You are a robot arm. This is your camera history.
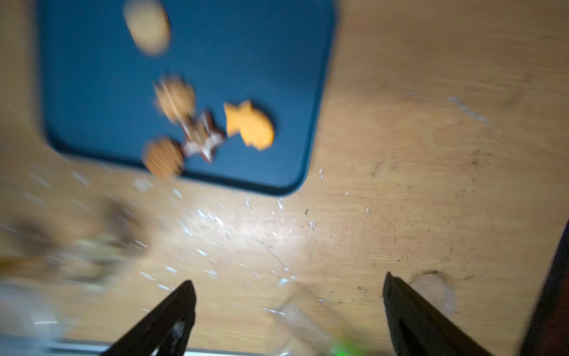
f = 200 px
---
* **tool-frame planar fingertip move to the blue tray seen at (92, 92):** Left: 8.8 inches, then up: 2.6 inches.
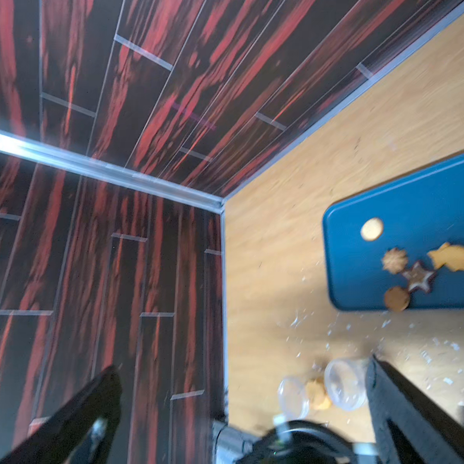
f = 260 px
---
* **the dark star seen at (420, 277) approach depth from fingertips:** 11.4 inches.
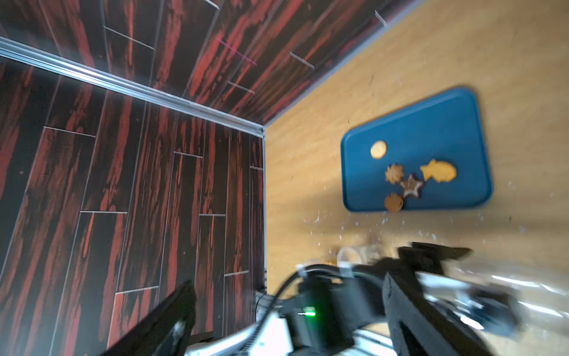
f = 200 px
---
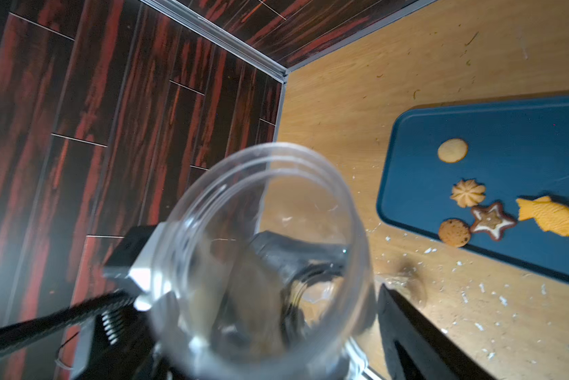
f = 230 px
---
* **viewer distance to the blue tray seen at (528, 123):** 12.9 inches.
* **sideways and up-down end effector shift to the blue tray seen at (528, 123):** Right: 14.2 inches, then up: 0.1 inches.
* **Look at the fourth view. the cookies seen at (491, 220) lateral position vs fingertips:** Right: 12.2 inches.
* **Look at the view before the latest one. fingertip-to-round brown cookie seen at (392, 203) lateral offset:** Right: 9.3 inches.
